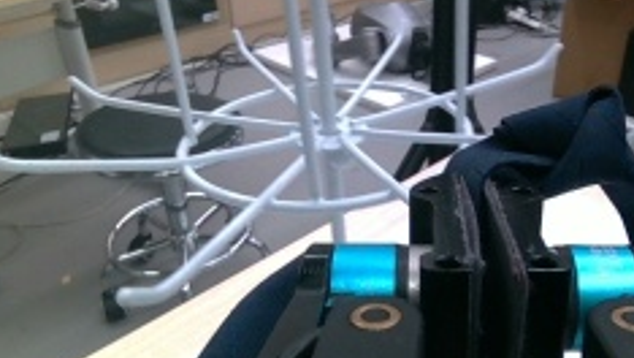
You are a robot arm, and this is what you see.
The point at [77, 283] is how far from the camera?
1.5 m
how far away is the point at [31, 315] from the camera in this shot
1.4 m
Is the point at [191, 17] less than 6 m from the camera?
yes
What's the camera's distance to the point at [253, 172]?
1.9 m
More than 0.87 m between the camera and the point at [610, 4]?
yes
If I'm looking through this camera, how far away is the point at [117, 145]?
1.1 m
Let me know the depth of the point at [218, 80].
2.6 m
